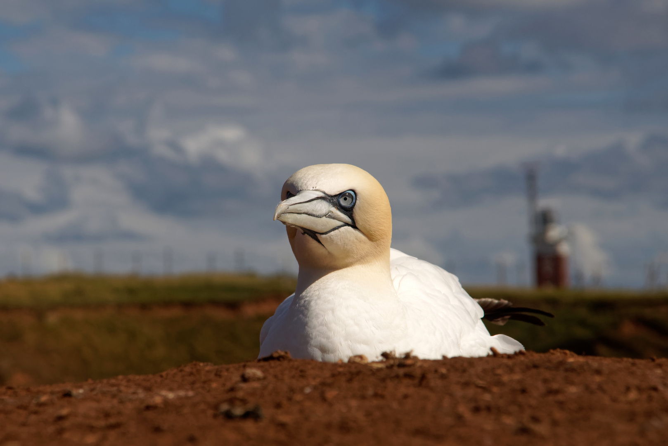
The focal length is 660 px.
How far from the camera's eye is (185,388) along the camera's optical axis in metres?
4.91

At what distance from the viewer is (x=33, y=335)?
79.7ft

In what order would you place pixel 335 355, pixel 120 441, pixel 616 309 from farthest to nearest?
1. pixel 616 309
2. pixel 335 355
3. pixel 120 441

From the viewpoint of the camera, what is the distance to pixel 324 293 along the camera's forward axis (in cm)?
564

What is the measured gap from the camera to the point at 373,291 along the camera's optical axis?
580 centimetres

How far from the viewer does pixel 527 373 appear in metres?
4.66

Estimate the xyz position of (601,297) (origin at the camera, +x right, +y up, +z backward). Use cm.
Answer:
(1281, -356, -3169)

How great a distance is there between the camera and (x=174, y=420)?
3.95 meters

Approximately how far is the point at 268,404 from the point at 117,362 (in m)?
21.1

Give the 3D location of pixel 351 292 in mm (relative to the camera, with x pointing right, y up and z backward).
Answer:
(146, -596, -5645)

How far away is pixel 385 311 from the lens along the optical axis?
225 inches

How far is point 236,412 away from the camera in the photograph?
3916 millimetres

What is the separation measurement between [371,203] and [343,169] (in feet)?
1.30

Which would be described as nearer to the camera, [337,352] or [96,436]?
[96,436]

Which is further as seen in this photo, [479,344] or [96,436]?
[479,344]

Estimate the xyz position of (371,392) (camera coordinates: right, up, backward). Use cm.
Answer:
(24, -109, -428)

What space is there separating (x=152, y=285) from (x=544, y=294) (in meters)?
19.8

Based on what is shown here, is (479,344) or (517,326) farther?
(517,326)

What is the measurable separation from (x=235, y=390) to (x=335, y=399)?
0.76 metres

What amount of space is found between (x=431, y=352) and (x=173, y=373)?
2246 mm

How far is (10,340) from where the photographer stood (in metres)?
23.9

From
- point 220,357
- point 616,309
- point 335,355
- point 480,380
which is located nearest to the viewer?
point 480,380

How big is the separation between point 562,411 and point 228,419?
194cm
